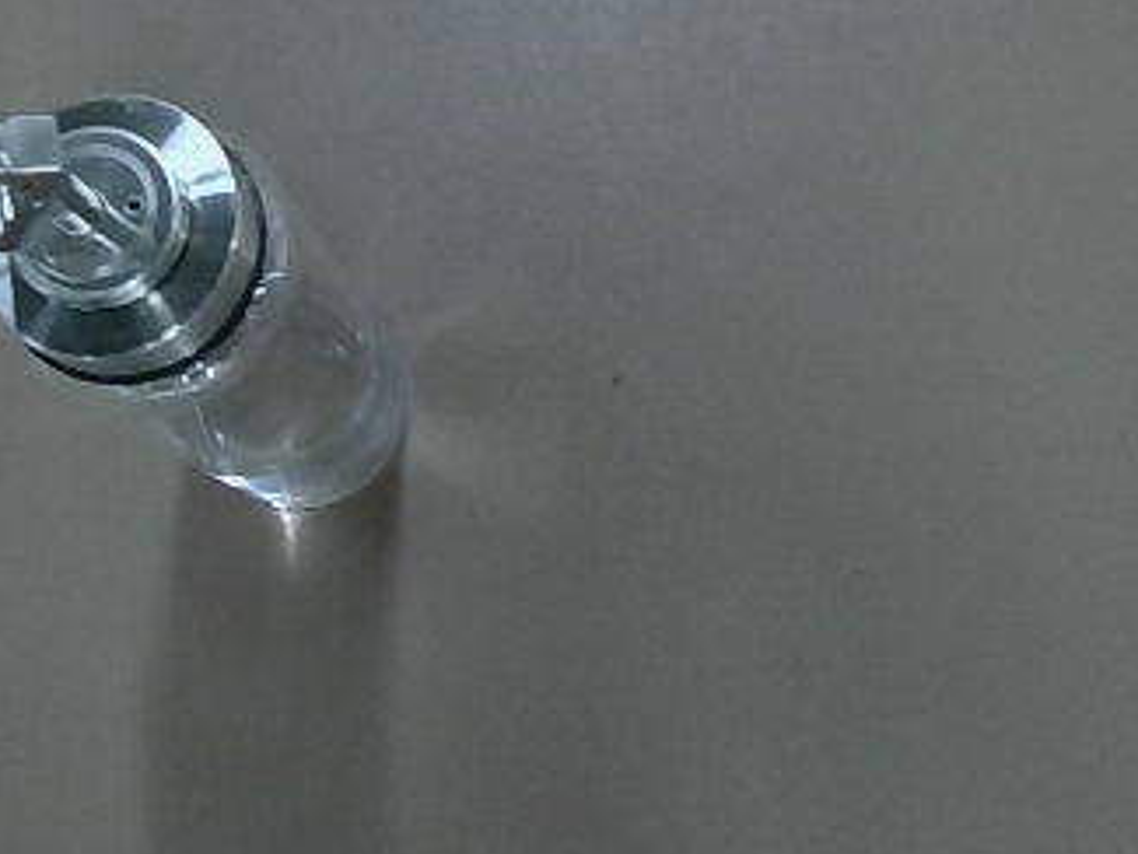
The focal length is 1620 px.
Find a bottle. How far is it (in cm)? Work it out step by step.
Location: (145, 257)
Endpoints: (102, 394), (259, 162)
Size in the image = √((259 − 102)² + (394 − 162)²) = 280 px
Physical size ≈ 5.2 cm
Distance = focal length × physical size ÷ size in the image = 1620 × 5.2 ÷ 280 = 30.1 cm
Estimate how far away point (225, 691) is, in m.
0.427
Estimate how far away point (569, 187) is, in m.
0.451
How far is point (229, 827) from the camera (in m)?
0.418
